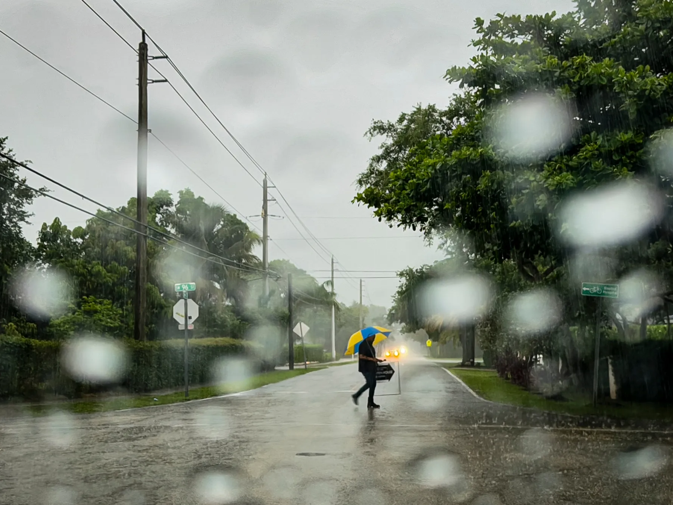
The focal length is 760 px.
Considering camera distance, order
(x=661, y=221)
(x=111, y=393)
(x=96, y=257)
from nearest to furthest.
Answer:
(x=661, y=221)
(x=111, y=393)
(x=96, y=257)

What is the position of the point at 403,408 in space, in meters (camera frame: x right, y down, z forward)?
(1.56, 3.61, 17.53)

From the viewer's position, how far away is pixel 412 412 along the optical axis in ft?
54.2

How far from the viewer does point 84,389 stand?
23.0 meters

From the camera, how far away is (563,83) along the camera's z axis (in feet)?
48.1

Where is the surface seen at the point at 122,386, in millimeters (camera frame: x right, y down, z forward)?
(-6939, 4352, 24542)

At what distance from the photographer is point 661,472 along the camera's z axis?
348 inches

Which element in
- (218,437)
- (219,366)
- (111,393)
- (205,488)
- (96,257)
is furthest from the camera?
(96,257)

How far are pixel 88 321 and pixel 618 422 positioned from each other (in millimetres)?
19391

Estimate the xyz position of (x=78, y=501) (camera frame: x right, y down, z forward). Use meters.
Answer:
(-2.54, 2.45, 7.45)

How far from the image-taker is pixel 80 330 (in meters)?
26.9

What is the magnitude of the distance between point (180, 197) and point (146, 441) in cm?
4200

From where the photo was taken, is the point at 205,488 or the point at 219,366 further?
the point at 219,366

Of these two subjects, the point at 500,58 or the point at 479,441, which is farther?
the point at 500,58

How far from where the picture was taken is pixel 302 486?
803 centimetres

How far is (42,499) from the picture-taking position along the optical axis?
24.8 feet

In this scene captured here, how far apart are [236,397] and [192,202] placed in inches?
1247

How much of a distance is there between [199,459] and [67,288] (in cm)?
2681

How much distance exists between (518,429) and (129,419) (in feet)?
25.9

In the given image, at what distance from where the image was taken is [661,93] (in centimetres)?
1328

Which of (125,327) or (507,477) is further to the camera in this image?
(125,327)

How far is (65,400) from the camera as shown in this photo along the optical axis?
21.9 metres

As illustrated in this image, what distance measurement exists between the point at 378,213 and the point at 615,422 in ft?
23.1
